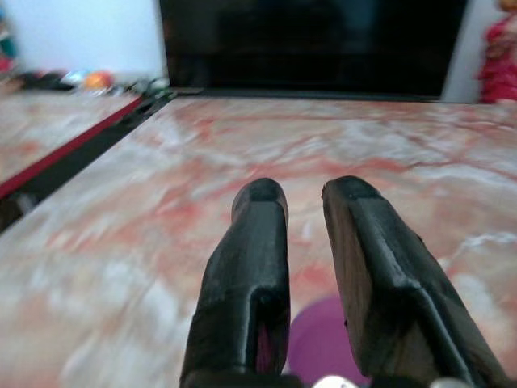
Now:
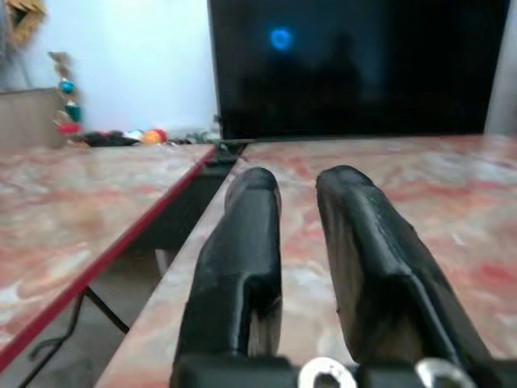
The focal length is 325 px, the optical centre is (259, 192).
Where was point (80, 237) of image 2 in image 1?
out of view
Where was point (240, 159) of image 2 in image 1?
[154, 115]
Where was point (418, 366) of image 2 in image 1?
on the gripper
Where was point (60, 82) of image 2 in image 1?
out of view
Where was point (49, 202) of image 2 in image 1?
out of view
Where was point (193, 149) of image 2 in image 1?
[113, 100]
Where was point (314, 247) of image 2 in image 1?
[145, 234]
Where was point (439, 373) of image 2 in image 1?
on the gripper
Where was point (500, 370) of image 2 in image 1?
on the gripper
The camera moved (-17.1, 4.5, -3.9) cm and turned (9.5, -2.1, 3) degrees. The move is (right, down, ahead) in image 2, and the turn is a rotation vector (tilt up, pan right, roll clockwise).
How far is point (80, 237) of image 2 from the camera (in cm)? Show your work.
Match in image 1: out of view, so can't triangulate
Estimated depth: about 44.9 cm
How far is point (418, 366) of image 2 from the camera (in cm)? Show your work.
Match in image 1: it moves with the camera, so can't triangulate
Estimated depth: about 5.8 cm
